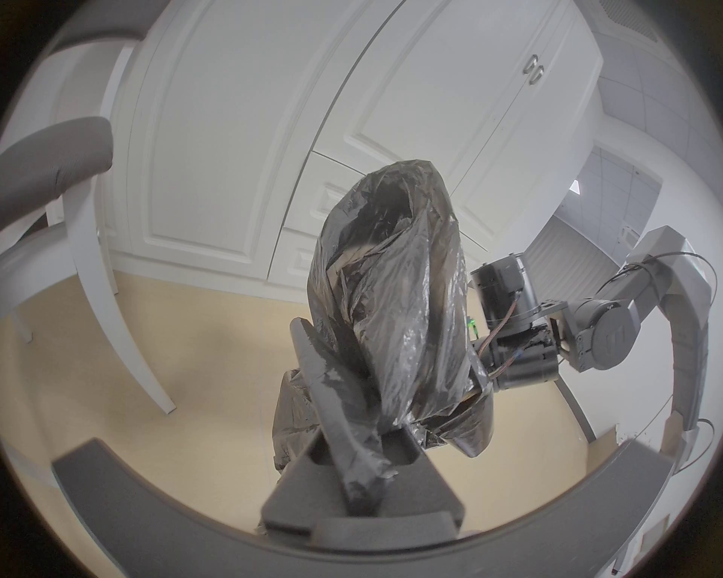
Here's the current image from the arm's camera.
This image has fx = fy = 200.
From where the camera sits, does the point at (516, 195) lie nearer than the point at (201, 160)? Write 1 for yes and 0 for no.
0
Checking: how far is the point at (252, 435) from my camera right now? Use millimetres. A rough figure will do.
302 mm
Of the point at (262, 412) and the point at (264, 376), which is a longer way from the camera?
the point at (264, 376)
